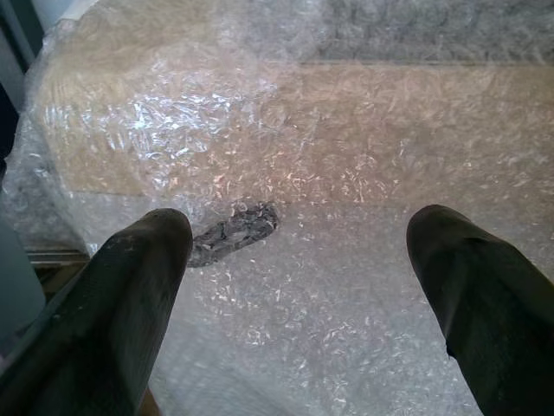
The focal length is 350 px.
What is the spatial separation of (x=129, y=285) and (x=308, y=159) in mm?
99

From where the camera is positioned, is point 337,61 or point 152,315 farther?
point 337,61

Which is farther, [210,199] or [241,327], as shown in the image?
[241,327]

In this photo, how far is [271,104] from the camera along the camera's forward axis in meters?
0.141

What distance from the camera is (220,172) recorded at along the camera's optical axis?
157 millimetres

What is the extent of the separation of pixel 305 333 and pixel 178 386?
0.112 meters

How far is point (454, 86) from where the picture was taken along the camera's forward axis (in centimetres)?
13.0

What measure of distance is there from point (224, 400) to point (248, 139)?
0.188 m

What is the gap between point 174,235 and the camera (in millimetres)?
91

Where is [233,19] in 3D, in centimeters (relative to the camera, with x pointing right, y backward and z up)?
(-2.1, -15.3, 8.2)

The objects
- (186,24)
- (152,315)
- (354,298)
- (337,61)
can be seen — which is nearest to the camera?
(152,315)

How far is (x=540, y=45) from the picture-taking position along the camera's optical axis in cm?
12.9

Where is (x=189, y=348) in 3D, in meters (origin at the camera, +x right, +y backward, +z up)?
(-0.057, -0.214, -0.087)

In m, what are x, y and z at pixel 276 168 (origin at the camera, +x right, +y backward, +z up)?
(-0.002, -0.152, 0.017)

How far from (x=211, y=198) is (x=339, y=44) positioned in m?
0.086

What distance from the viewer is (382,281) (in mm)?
176

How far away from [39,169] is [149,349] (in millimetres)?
145

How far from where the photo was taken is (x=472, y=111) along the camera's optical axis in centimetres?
13.2

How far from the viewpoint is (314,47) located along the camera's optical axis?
140 mm

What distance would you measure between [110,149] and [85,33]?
0.199 ft

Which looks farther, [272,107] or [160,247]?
[272,107]

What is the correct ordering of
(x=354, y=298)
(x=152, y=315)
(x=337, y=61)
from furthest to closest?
(x=354, y=298) → (x=337, y=61) → (x=152, y=315)

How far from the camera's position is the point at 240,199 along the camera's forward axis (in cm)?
16.1
